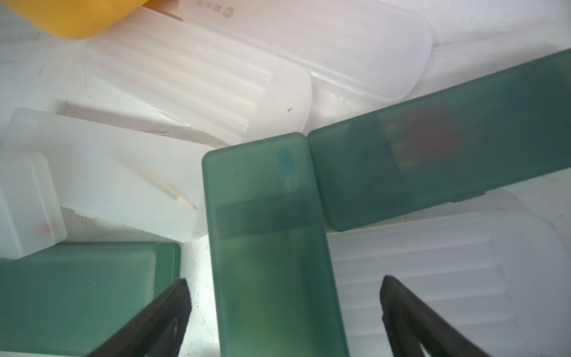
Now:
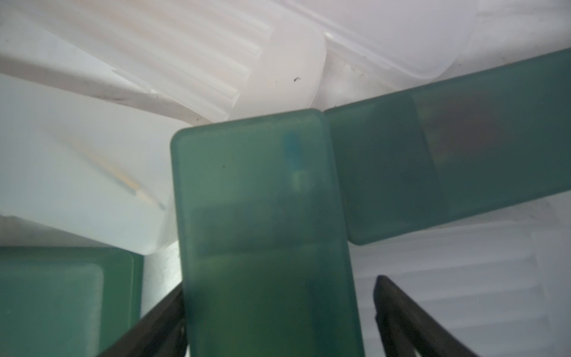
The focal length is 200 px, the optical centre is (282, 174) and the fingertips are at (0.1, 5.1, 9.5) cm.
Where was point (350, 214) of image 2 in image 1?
[332, 209]
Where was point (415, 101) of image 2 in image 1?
[381, 120]
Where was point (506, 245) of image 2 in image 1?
[470, 232]
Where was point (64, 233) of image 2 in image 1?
[126, 230]
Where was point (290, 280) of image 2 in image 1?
[281, 252]
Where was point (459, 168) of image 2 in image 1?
[418, 169]
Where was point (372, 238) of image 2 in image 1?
[351, 226]
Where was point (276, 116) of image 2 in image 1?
[272, 139]
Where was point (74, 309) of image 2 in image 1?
[135, 281]
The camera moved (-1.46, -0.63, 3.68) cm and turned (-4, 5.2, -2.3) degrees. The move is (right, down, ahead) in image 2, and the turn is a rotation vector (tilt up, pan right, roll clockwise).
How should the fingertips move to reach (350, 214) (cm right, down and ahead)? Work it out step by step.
Match in image 1: (332, 209)
Lens distortion: small
Without the rotation = (332, 209) rotated by (4, -5.2, 2.3) degrees = (312, 196)
Parallax in x = 312 − 350 = -38 px
Pixels from centre = 312 − 282 = 30 px
Depth = (focal length × move right − pixels from centre × move ahead) / parallax = (200 × (-1.46) − 30 × 3.68) / (-38) = (-292 − 110.4) / (-38) = -402.4 / (-38) = 10.6 cm
Right of the camera = (x − centre x) × depth / focal length = (350 − 282) × 10.6 / 200 = 3.6 cm
Down from the camera = (y − centre y) × depth / focal length = (214 − 174) × 10.6 / 200 = 2.1 cm
Offset = (right, down, depth) − fingertips = (3.6, 2.1, 10.6) − (0.1, 5.1, 9.5) = (3.5, -3.0, 1.1) cm
Between the fingers? no
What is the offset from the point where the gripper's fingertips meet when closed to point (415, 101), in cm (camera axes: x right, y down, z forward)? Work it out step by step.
Match in image 1: (381, 120)
Lens distortion: small
Without the rotation = (381, 120) rotated by (4, -5.2, 2.3) degrees = (363, 111)
Parallax in x = 363 − 415 = -52 px
Pixels from centre = 363 − 282 = 81 px
Depth = (focal length × move right − pixels from centre × move ahead) / parallax = (200 × (-1.46) − 81 × 3.68) / (-52) = (-292 − 298.08) / (-52) = -590.08 / (-52) = 11.3 cm
Right of the camera ≈ 7.5 cm
Down from the camera ≈ -3.8 cm
Offset = (right, down, depth) − fingertips = (7.5, -3.8, 11.3) − (0.1, 5.1, 9.5) = (7.4, -8.9, 1.8) cm
Between the fingers? no
